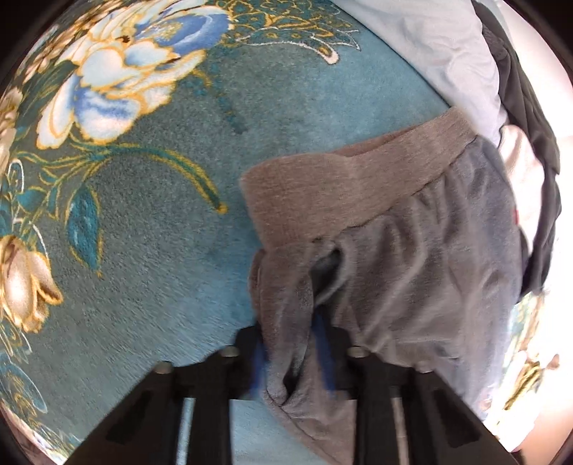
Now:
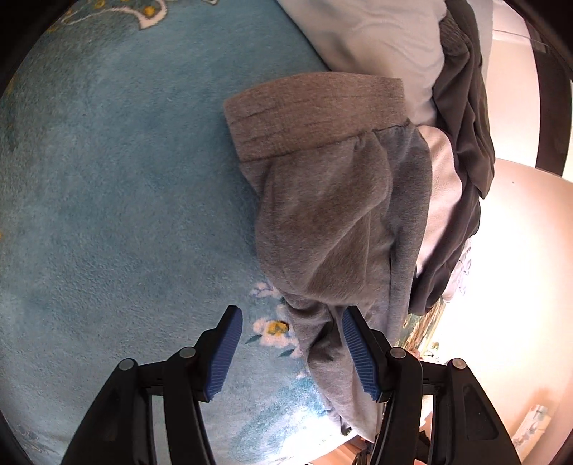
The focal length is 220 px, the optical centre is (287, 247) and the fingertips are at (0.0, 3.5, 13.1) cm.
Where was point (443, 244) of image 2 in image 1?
[543, 221]
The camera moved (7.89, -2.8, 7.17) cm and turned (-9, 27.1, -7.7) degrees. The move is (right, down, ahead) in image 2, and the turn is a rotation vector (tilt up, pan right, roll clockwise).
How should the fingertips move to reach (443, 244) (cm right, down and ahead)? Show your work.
Match in image 1: (543, 221)
Lens distortion: too large to triangulate
Estimated depth ≈ 25.8 cm
Right of the camera ≈ 22.4 cm
Down from the camera ≈ -0.5 cm
Offset = (right, down, depth) − fingertips = (22.4, -0.5, 25.8) − (0.0, 3.5, 13.1) = (22.4, -4.0, 12.7) cm
Between the fingers? no
